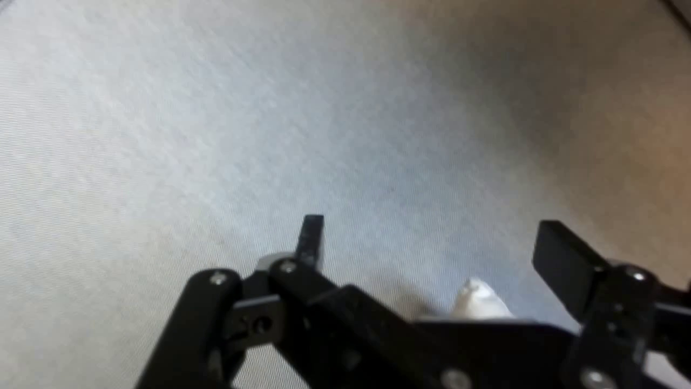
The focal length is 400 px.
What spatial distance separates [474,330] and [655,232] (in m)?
0.258

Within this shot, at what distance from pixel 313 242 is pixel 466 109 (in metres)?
0.164

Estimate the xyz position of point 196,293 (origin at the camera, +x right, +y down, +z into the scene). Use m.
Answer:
(-0.039, 0.025, 0.102)

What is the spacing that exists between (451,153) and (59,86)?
0.243 m

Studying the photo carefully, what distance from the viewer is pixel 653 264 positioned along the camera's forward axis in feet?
0.916

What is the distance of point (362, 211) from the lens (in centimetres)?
26.1

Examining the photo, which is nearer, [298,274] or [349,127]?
[298,274]

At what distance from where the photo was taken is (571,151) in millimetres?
262

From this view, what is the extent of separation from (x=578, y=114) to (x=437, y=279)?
0.469 ft

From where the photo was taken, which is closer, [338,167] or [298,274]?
[298,274]

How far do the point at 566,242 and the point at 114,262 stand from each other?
25.7 cm

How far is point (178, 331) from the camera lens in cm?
8.8

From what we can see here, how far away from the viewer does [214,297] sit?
10.0 cm

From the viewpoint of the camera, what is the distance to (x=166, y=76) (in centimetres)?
24.1

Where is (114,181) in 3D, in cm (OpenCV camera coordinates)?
(-14.6, -0.9, 24.6)

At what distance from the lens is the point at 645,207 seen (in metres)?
0.271

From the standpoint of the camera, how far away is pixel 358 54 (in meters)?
0.243

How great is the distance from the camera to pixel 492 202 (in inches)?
10.46

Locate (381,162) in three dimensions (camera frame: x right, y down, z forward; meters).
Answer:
(0.021, -0.021, 0.256)

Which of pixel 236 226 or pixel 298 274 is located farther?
pixel 236 226

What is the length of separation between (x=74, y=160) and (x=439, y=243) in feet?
0.778
